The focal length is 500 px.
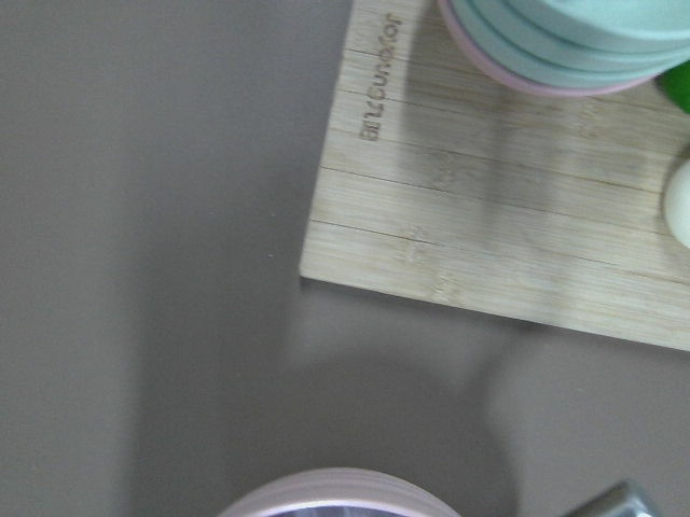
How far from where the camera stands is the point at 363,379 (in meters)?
0.31

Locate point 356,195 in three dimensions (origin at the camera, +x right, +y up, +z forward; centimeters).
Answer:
(0.6, 3.5, 28.4)

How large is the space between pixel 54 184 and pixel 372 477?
0.821 feet

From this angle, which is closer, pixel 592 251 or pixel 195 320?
pixel 592 251

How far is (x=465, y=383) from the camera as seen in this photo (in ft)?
1.01

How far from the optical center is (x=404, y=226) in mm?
286

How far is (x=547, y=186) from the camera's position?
282 mm

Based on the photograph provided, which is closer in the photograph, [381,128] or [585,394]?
[381,128]

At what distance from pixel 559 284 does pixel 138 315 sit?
25.3cm

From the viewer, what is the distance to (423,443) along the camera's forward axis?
31.3 centimetres

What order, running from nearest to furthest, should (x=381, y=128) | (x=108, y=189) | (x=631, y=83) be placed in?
(x=631, y=83) < (x=381, y=128) < (x=108, y=189)

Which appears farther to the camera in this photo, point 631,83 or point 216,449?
point 216,449

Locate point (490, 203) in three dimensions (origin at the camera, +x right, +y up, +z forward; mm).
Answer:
(82, 31, 284)

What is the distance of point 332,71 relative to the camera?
11.48 inches

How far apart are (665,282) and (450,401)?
0.469 ft

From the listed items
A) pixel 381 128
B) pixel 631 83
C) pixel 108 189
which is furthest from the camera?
pixel 108 189

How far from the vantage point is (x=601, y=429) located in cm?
30.9

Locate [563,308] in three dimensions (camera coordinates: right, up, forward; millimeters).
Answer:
(126, -30, 289)

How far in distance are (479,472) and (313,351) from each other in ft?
0.43

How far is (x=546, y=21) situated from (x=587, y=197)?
0.14m

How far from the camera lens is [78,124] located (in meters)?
0.30

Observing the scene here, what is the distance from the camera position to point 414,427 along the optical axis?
31.2cm

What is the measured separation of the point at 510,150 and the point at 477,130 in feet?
0.07
